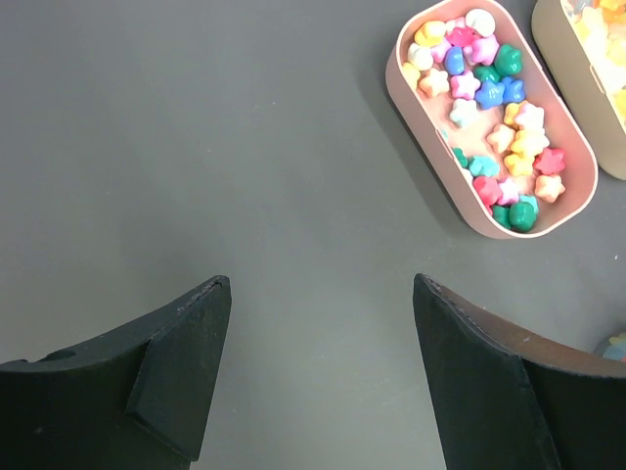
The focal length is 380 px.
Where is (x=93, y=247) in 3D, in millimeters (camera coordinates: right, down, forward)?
(-173, 9, 292)

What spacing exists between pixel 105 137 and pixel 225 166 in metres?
0.097

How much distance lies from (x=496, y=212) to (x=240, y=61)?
0.241 metres

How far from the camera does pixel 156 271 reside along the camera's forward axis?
0.967ft

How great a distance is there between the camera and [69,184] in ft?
0.964

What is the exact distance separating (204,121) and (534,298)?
0.310m

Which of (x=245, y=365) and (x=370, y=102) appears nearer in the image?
(x=245, y=365)

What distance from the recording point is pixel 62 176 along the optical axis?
29.4cm

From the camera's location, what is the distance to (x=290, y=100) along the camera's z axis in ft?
1.031

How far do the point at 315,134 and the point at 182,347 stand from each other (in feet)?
0.801

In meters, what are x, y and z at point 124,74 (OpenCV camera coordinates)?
(-0.155, -0.129, 0.304)

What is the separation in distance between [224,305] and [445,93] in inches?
10.66

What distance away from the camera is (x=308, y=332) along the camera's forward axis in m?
0.301

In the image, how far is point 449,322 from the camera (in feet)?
0.346

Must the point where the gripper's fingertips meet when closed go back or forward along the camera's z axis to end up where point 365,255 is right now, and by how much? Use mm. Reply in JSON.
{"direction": "forward", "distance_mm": 161}

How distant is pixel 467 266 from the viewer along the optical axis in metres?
0.317

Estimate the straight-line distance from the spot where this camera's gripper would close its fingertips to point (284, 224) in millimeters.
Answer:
162

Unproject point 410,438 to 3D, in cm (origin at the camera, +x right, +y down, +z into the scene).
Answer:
(7.4, 16.1, 30.2)

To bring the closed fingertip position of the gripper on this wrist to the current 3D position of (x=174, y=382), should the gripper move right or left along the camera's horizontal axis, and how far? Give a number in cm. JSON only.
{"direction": "left", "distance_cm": 3.7}

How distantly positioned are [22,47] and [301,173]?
241mm

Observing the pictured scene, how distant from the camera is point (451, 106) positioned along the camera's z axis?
0.320 metres

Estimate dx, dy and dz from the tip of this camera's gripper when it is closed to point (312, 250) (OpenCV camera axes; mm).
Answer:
(-5, -8, 158)

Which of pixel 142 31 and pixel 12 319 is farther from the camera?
pixel 142 31

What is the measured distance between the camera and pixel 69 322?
0.286 meters
